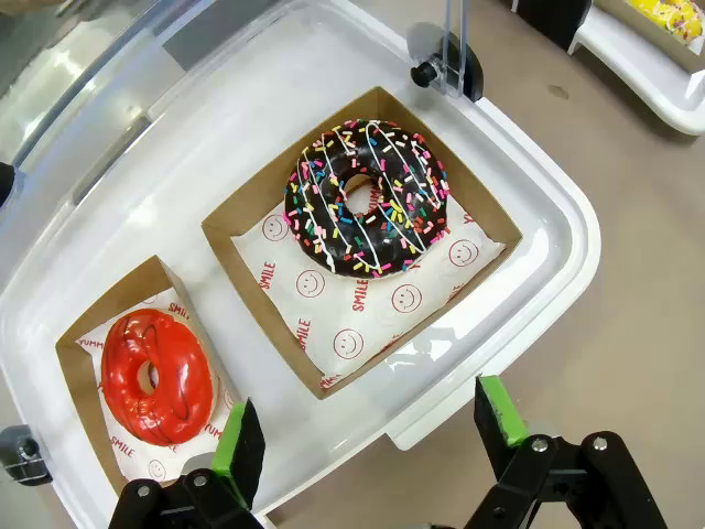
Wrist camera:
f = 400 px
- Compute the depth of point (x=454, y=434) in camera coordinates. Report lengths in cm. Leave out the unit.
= 22.7
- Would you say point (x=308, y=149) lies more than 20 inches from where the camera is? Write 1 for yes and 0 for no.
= 0
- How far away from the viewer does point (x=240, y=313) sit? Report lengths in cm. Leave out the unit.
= 25.2
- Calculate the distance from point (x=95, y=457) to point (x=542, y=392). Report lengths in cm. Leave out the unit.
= 34.3
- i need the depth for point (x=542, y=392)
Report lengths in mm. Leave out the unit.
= 222
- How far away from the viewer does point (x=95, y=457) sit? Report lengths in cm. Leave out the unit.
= 25.5
